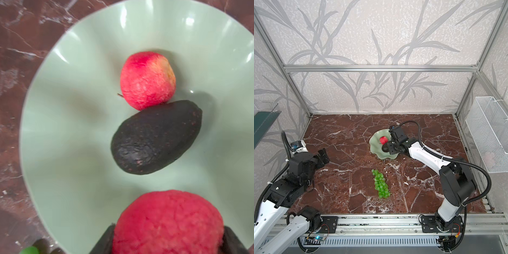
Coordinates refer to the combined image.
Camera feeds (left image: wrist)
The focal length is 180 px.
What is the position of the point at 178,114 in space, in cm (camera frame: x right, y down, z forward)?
(4.6, -1.0, 15.7)

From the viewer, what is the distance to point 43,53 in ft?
0.889

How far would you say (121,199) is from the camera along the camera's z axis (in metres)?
0.192

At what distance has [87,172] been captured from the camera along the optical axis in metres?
0.195

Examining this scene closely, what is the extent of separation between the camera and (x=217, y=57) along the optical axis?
0.539 feet

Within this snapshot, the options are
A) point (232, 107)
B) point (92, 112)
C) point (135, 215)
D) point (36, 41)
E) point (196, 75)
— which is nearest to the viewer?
point (135, 215)

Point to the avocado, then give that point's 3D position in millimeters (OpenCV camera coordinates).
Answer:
[156, 137], at (26, 9, 154)

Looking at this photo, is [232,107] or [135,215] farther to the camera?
[232,107]

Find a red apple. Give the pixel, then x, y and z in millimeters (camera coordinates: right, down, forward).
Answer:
(147, 80), at (20, -40, 167)

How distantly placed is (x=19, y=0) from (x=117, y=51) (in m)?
0.194

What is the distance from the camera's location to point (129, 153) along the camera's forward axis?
0.161 metres

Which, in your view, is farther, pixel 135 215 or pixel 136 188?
pixel 136 188

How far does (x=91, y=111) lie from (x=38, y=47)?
13.0cm

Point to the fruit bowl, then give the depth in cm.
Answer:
(71,124), 19.7 cm

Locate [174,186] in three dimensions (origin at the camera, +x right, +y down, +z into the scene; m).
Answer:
(0.052, 0.060, 0.189)

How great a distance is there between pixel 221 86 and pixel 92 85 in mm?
135

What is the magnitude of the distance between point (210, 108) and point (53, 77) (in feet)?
0.521

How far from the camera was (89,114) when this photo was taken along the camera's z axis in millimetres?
209

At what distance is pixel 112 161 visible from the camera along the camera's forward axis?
0.210 m

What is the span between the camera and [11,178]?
249 millimetres
